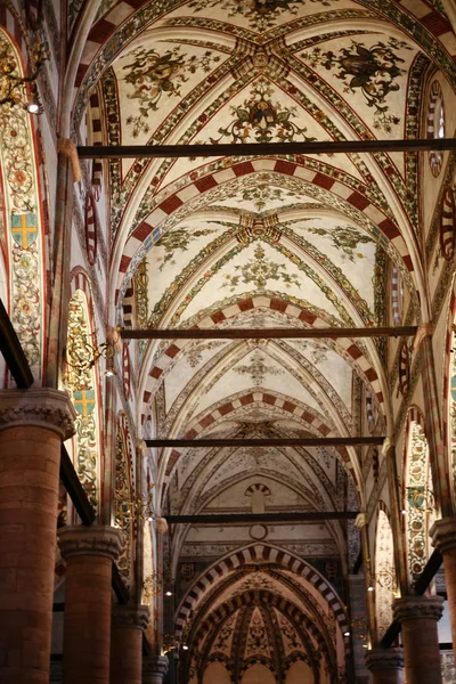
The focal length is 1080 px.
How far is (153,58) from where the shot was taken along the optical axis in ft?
53.7

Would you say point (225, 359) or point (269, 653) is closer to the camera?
point (225, 359)

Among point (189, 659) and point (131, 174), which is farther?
point (189, 659)

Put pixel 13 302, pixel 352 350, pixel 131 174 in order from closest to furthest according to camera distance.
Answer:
pixel 13 302, pixel 131 174, pixel 352 350

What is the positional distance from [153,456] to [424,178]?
443 inches

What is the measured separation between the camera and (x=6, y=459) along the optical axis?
10.9 metres

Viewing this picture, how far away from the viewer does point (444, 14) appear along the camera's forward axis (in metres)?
14.1

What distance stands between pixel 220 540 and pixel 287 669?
27.6 feet

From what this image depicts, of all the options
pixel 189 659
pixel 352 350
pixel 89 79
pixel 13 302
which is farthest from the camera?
pixel 189 659

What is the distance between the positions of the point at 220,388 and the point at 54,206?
15176 mm

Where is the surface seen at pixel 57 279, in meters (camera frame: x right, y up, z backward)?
(-1.91, 0.70, -12.10)

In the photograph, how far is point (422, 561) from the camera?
67.0 feet

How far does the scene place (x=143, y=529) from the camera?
21.3 metres

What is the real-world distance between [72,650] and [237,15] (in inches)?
369

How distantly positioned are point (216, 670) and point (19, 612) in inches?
1252

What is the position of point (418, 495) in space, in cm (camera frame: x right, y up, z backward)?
(361, -290, -2042)

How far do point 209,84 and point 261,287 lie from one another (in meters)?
6.98

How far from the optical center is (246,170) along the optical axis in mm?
19016

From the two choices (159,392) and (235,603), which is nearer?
(159,392)

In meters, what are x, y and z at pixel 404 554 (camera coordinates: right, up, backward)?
(3.35, -4.04, -20.56)

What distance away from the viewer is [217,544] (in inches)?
1366

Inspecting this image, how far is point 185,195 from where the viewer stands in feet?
61.0

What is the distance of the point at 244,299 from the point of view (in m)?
23.7
